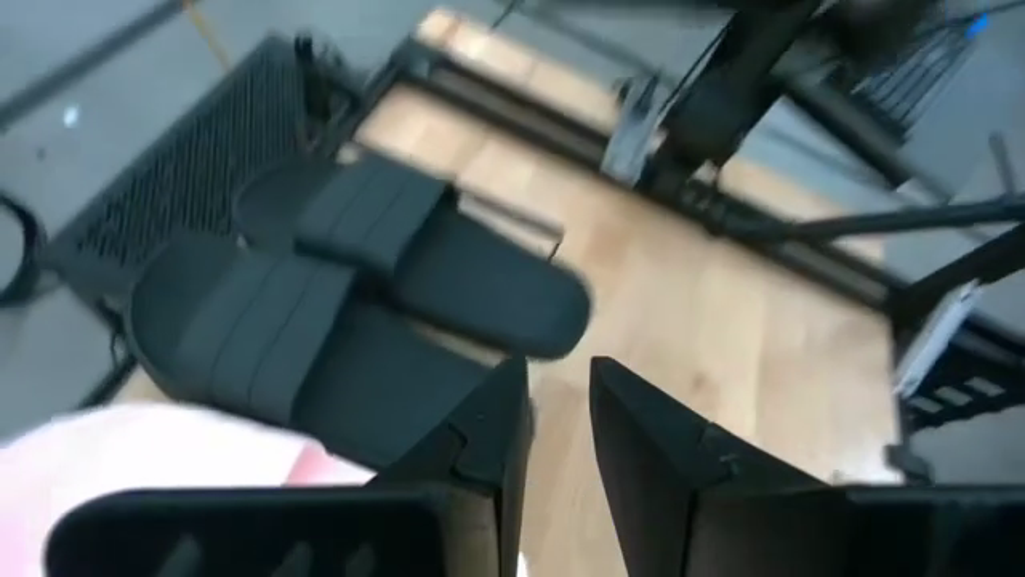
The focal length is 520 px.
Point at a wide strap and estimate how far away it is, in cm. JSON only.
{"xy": [253, 337], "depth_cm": 25.9}
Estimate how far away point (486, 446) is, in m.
0.067
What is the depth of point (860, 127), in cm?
82.0
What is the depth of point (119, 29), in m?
1.650
